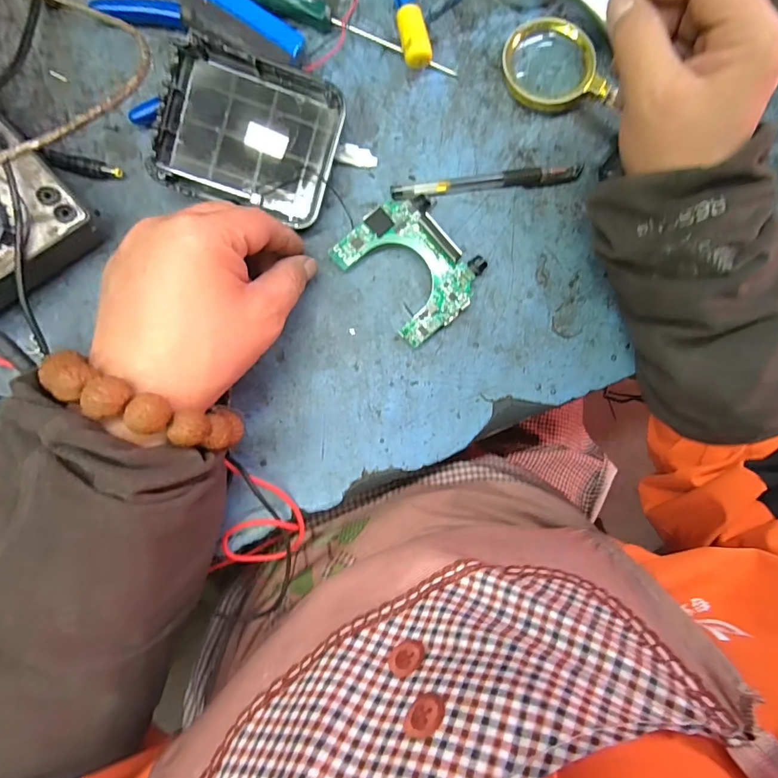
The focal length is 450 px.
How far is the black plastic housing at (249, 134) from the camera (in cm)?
30.2
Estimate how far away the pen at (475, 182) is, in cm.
33.9
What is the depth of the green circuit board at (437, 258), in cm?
32.0
